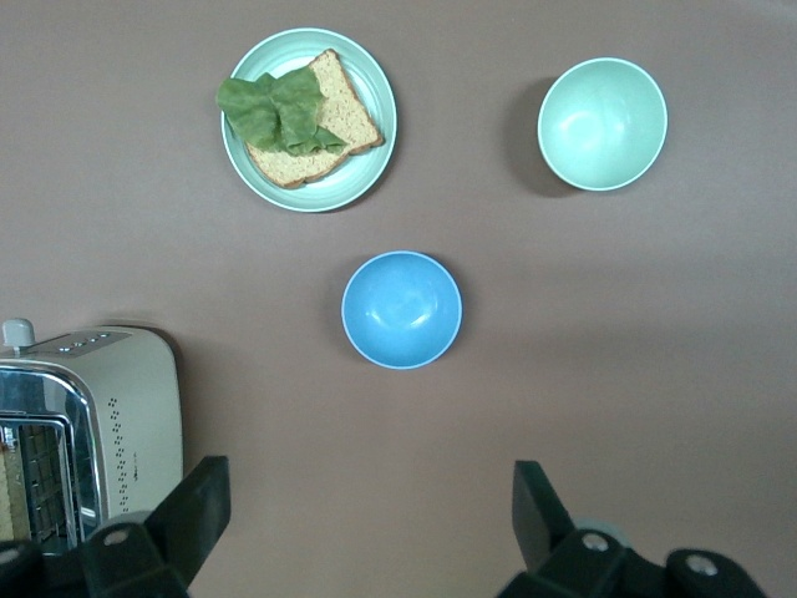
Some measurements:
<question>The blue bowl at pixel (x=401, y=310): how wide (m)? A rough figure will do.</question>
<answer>Approximately 0.14 m.</answer>
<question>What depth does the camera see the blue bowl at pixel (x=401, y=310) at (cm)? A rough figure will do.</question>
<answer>Somewhere near 58 cm.</answer>
